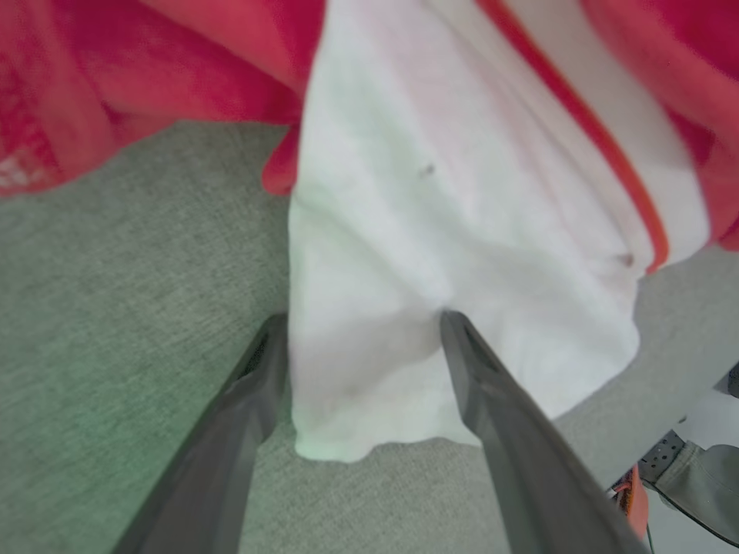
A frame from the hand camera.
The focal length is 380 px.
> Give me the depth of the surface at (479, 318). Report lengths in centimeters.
10.9 cm.
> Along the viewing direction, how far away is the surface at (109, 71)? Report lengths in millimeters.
It's 71 mm away.
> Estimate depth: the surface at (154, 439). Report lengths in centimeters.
Around 9.3 cm.
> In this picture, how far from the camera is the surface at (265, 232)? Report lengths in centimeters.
9.1 cm, roughly.
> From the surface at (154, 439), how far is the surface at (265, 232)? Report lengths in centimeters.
My estimate is 5.8 cm.
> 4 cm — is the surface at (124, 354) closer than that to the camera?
Nope.
